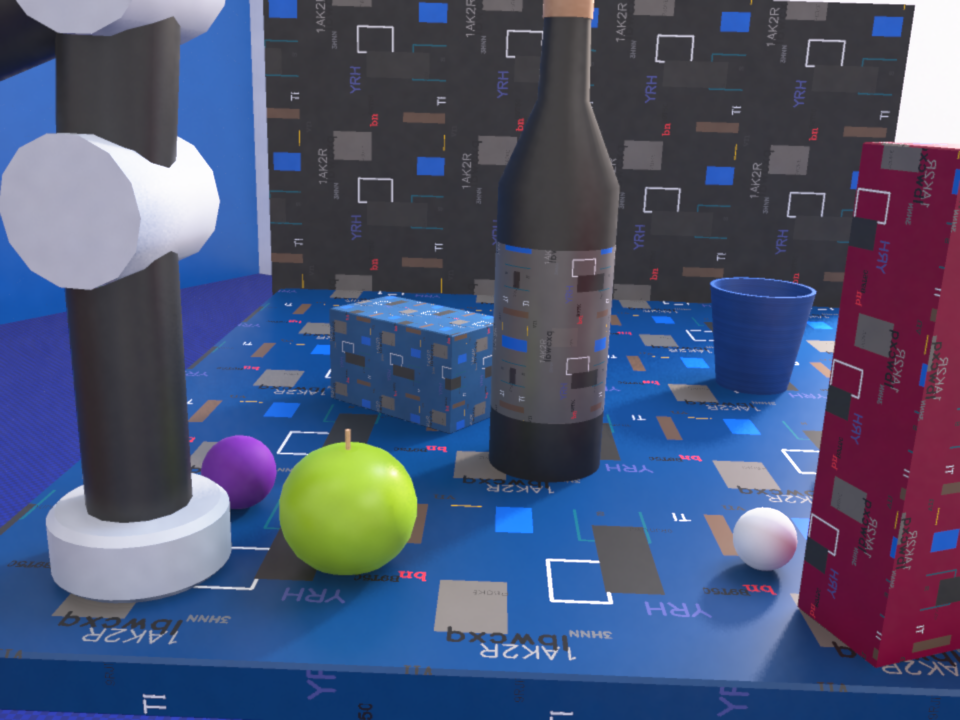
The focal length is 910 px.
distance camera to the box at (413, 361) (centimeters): 67.3
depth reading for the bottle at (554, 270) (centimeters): 55.0
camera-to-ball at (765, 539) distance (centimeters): 46.8
